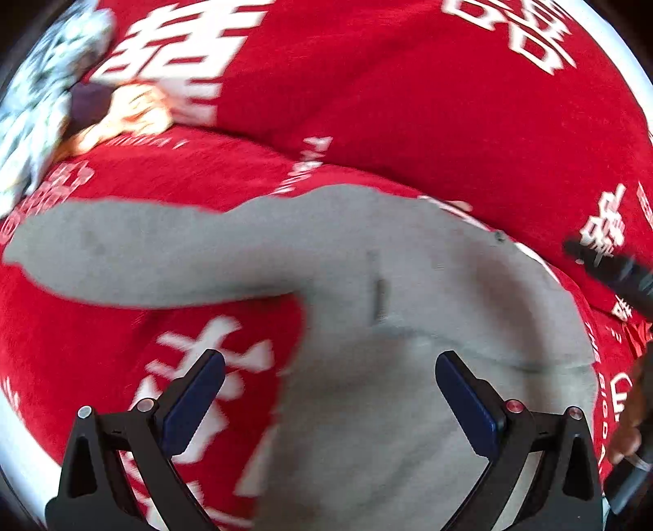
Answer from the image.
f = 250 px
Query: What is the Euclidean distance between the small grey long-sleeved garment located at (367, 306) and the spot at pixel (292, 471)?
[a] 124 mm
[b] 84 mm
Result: [a] 124 mm
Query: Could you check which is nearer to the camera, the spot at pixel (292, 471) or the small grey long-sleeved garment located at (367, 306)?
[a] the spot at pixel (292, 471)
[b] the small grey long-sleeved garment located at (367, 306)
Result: [a] the spot at pixel (292, 471)
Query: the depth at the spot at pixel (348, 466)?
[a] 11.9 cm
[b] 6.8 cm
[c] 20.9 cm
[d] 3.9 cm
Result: [a] 11.9 cm
